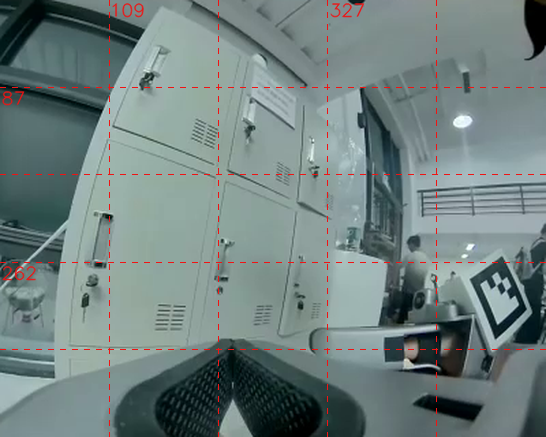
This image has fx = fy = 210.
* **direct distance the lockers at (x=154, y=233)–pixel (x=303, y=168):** 22.3 in
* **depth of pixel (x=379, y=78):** 57.0 in
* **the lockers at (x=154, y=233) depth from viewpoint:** 14.9 in
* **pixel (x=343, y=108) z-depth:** 90.1 in
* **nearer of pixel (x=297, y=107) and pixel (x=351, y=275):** pixel (x=297, y=107)
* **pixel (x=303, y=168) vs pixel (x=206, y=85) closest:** pixel (x=206, y=85)
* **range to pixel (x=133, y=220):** 13.7 in
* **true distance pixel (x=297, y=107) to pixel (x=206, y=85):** 15.5 in
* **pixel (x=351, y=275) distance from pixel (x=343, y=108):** 82.7 in
